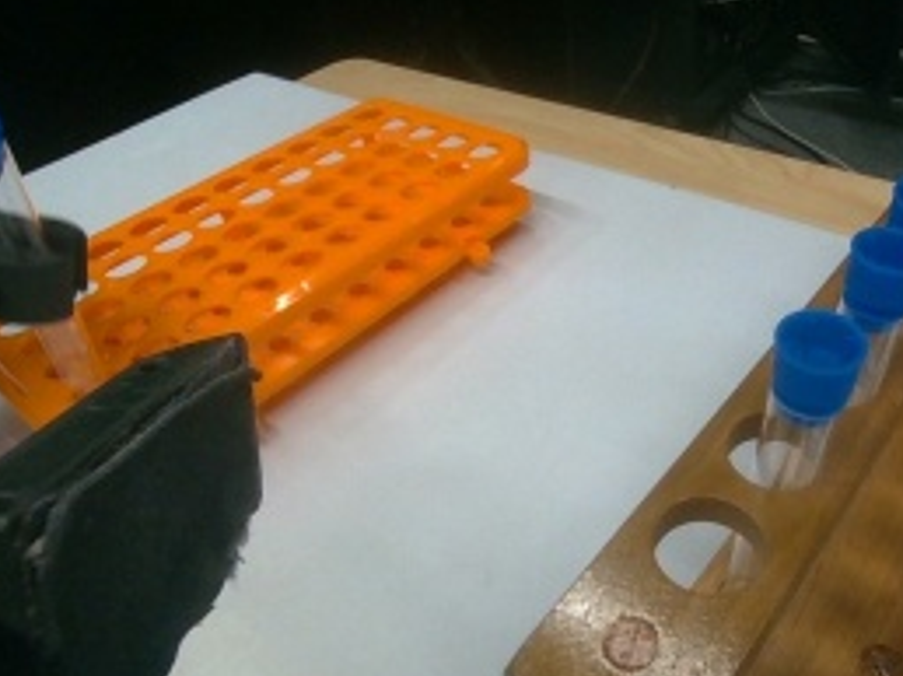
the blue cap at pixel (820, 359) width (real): 1.5 centimeters
